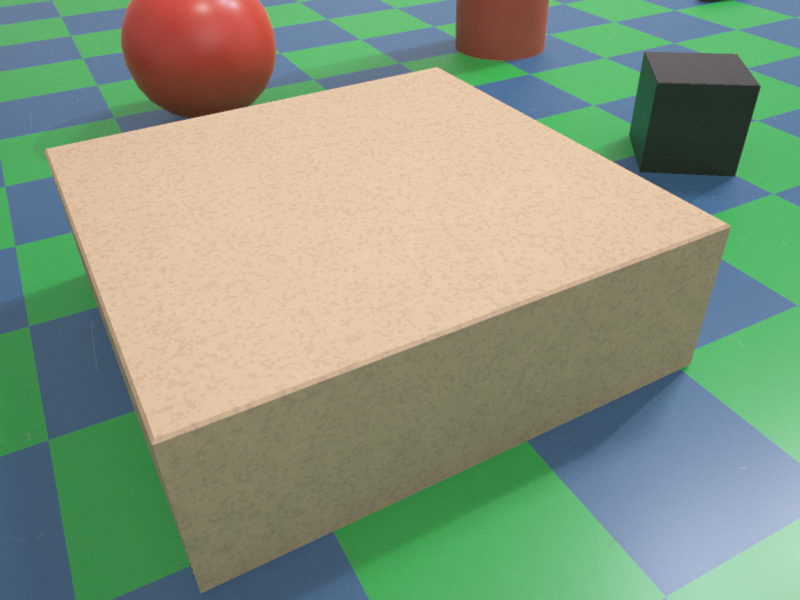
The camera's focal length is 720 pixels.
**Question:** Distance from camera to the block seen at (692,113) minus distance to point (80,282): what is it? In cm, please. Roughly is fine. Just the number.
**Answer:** 4

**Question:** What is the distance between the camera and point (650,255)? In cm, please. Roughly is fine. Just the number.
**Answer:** 18

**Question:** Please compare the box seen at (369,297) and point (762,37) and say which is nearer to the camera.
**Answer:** box seen at (369,297)

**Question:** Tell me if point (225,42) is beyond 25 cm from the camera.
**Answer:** yes

